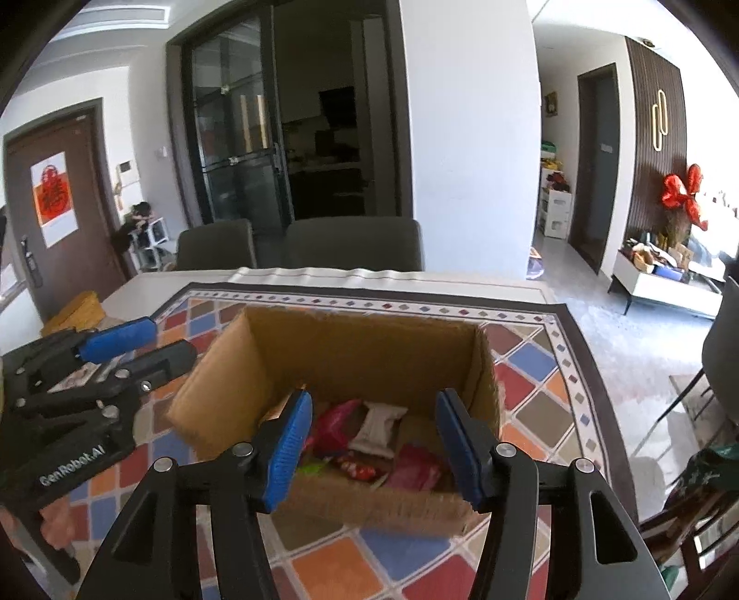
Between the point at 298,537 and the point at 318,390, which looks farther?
the point at 318,390

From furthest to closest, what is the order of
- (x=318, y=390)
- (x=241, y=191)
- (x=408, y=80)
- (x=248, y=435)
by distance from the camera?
(x=241, y=191) → (x=408, y=80) → (x=318, y=390) → (x=248, y=435)

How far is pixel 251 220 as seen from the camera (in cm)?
167.0

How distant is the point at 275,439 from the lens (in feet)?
0.27

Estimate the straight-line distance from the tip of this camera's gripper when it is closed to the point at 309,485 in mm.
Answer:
73

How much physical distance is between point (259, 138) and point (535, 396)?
1.76 m

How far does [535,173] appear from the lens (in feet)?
3.38

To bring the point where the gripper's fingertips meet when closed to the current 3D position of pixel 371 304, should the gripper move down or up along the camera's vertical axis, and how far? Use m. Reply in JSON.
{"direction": "up", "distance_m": 0.062}

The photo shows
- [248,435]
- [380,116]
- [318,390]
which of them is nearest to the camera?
[248,435]

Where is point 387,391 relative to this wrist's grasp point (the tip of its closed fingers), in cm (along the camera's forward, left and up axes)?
(16.5, -1.4, -4.1)

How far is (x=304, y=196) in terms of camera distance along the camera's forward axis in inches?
130.14

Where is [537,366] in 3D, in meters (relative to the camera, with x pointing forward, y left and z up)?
(0.375, -0.248, -0.073)

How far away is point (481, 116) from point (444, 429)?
4.337 feet

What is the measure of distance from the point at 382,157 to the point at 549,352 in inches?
51.72

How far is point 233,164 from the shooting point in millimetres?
1448

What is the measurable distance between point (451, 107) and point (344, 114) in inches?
95.76

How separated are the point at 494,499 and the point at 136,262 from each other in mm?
2568

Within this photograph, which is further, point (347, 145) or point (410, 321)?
point (347, 145)

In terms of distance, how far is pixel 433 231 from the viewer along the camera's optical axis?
1.32 m

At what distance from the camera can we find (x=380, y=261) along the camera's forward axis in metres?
0.69

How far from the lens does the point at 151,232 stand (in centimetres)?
156.1

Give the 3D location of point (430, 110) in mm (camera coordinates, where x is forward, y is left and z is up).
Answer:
(982, -249, 906)

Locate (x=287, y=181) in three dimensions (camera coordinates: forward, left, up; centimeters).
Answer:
(144.3, 49.4, 78.2)

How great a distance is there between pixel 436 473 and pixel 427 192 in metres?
1.23

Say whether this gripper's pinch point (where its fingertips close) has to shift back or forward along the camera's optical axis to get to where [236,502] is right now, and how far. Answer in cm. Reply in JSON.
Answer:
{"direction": "back", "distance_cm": 7.6}

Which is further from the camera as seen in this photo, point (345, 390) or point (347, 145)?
point (347, 145)

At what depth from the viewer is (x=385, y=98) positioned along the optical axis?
3.595 ft
